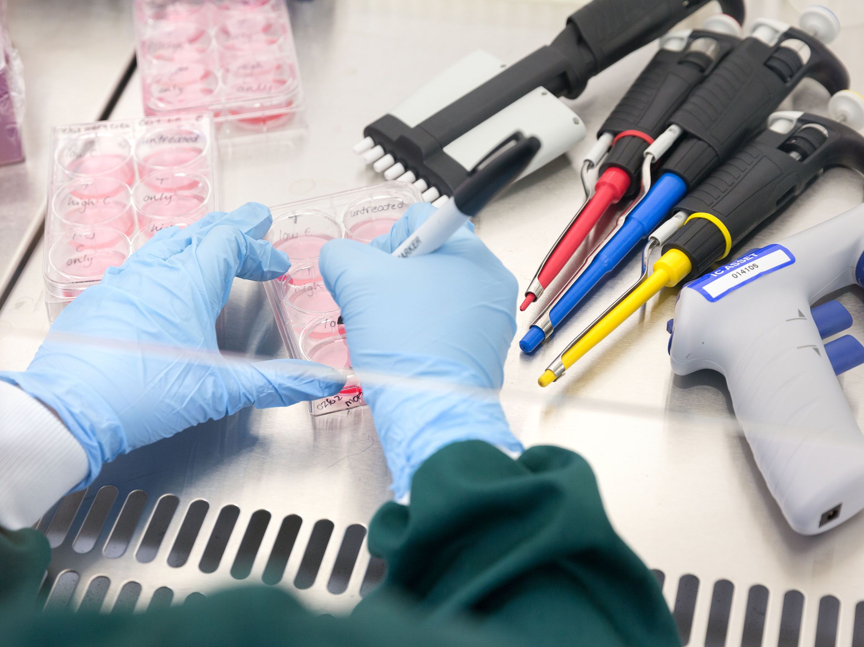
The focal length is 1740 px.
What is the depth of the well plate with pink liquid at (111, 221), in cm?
88.6
